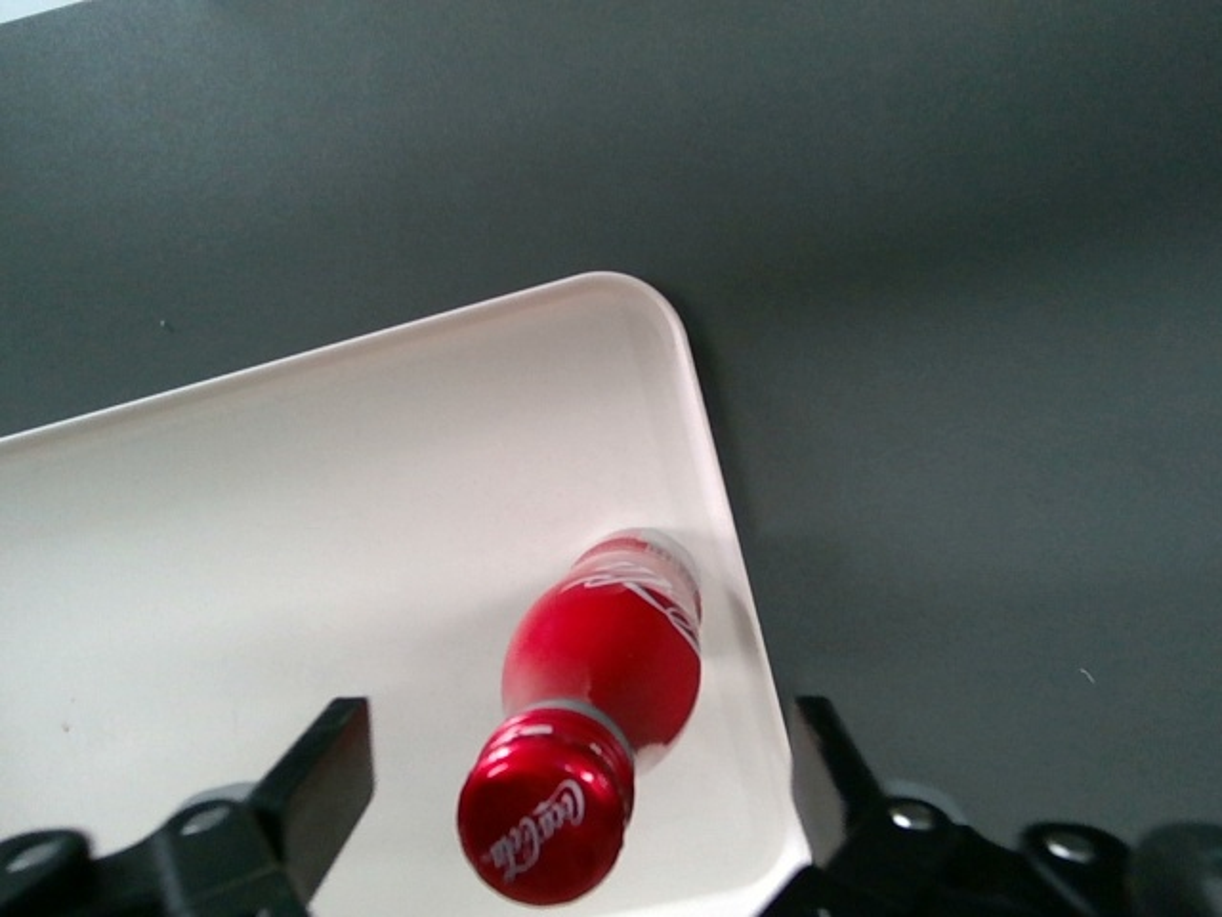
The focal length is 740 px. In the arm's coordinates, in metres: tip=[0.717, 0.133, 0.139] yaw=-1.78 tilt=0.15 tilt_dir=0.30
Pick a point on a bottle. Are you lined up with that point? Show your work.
Bottle: pixel (600, 679)
Going straight down, the gripper lands at: (573, 712)
Gap right in the picture ≈ 0.006 m
Gap up in the picture ≈ 0.009 m
Picture right, in the arm's axes = (cos(yaw), sin(yaw)) = (cos(-1.78), sin(-1.78)) = (-0.208, -0.978)
Picture up, in the arm's axes = (-sin(yaw), cos(yaw)) = (0.978, -0.208)
Move = gap right × picture right + gap up × picture up = 0.006 × (-0.208, -0.978) + 0.009 × (0.978, -0.208) = (0.008, -0.008) m
Target = tip + move = (0.717, 0.133) + (0.008, -0.008) = (0.725, 0.125) m
Length of the move = √(0.008² + (-0.008)²) = 0.011 m
Lined up (within 0.02 m)? 0.011 < 0.02, so yes
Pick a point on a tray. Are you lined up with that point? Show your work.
Tray: pixel (260, 543)
Going straight down, the gripper lands at: (573, 712)
Gap right in the picture ≈ -0.156 m
Gap up in the picture ≈ 0.020 m
Picture right, in the arm's axes = (cos(yaw), sin(yaw)) = (cos(-1.78), sin(-1.78)) = (-0.208, -0.978)
Picture up, in the arm's axes = (-sin(yaw), cos(yaw)) = (0.978, -0.208)
Move = gap right × picture right + gap up × picture up = -0.156 × (-0.208, -0.978) + 0.020 × (0.978, -0.208) = (0.052, 0.148) m
Target = tip + move = (0.717, 0.133) + (0.052, 0.148) = (0.769, 0.281) m
Length of the move = √(0.052² + 0.148²) = 0.157 m
Lined up (within 0.02 m)? 0.157 ≥ 0.02, so no
